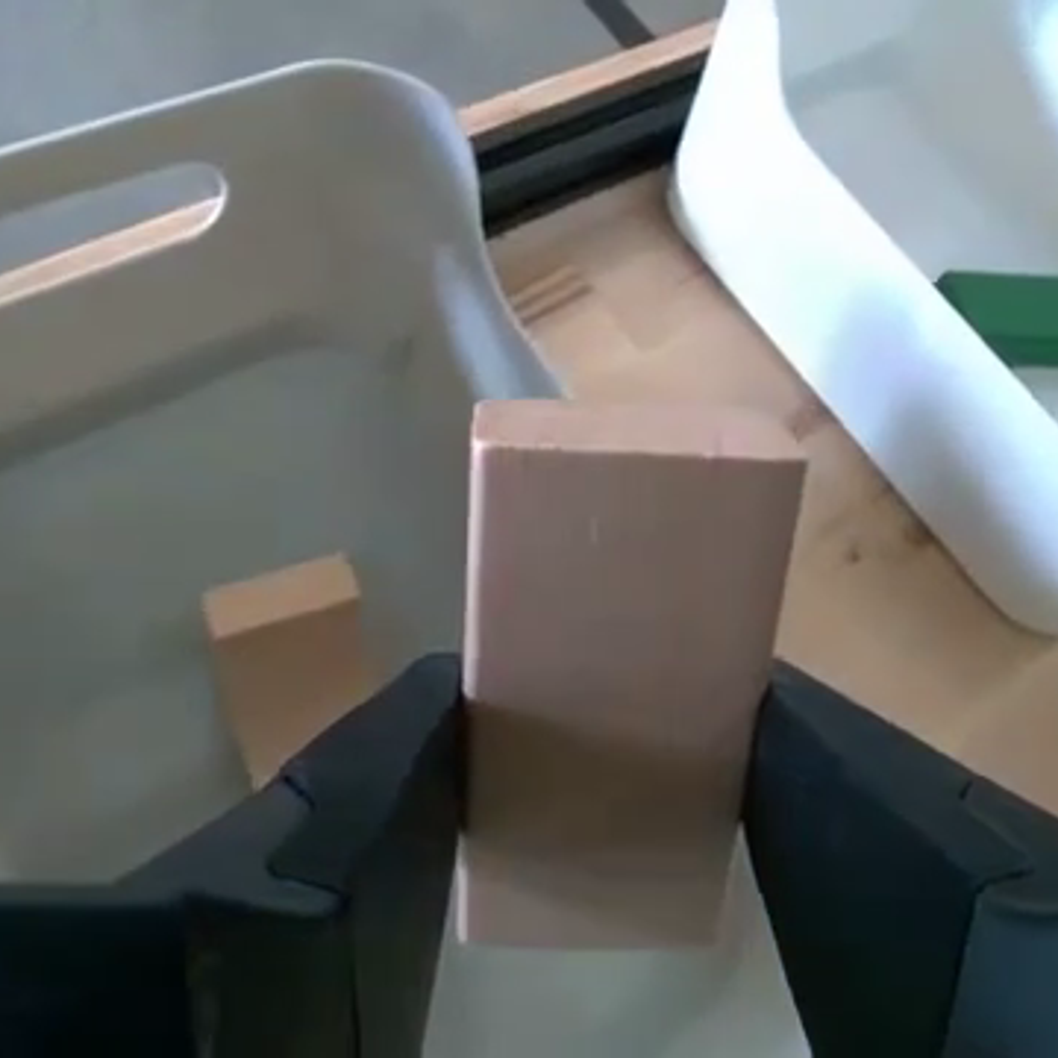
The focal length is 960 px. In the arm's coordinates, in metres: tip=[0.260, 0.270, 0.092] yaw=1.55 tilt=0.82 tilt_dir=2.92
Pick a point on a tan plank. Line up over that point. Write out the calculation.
Tan plank: at (621, 662)
Where the gripper would land: (608, 704)
Error right in the image ≈ -0.004 m
Error up in the image ≈ -0.002 m
Image right, in the arm's axes = (cos(yaw), sin(yaw)) = (cos(1.55), sin(1.55)) = (0.021, 1.000)
Image up, in the arm's axes = (-sin(yaw), cos(yaw)) = (-1.000, 0.021)
Move = error right × image right + error up × image up = -0.004 × (0.021, 1.000) + (-0.002) × (-1.000, 0.021) = (0.002, -0.004) m
New position = tip + move = (0.260, 0.270) + (0.002, -0.004) = (0.262, 0.266) m
Distance to move = √(0.002² + (-0.004)²) = 0.004 m
Lined up to begin with (within 0.02 m)? 0.004 < 0.02, so yes
